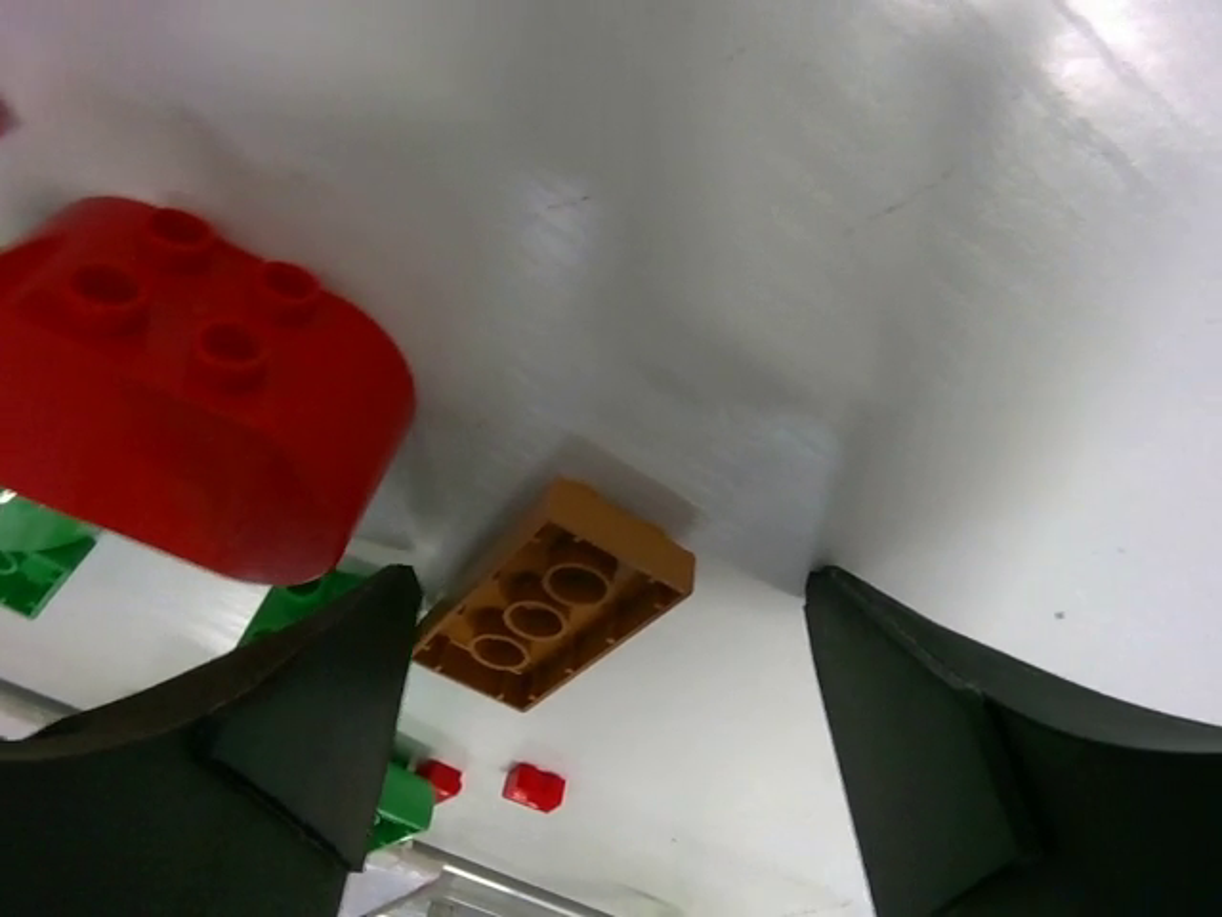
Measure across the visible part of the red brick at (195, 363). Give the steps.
Actual span ≈ 4.7 cm
Opposite edges: (129, 537), (239, 248)
Span in pixels = √((239 - 129)² + (537 - 248)²) = 309 px
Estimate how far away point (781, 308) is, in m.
0.107
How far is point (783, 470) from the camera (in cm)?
12.9
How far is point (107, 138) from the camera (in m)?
0.103
